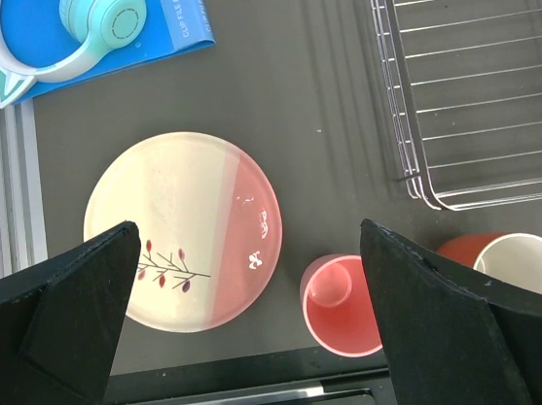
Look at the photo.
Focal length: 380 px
Operator: Which should be considered closer to the gripper's fingertips, the dish rack at (461, 15) or the cream-and-pink plate at (199, 200)?
Robot: The cream-and-pink plate
Operator: Find the cup in the image. Is the cream-and-pink plate at (199, 200) to the right or left of it?
Robot: Left
Operator: With the cup as the fixed target, is the dish rack at (461, 15) moved down or up in the image?
Robot: Down
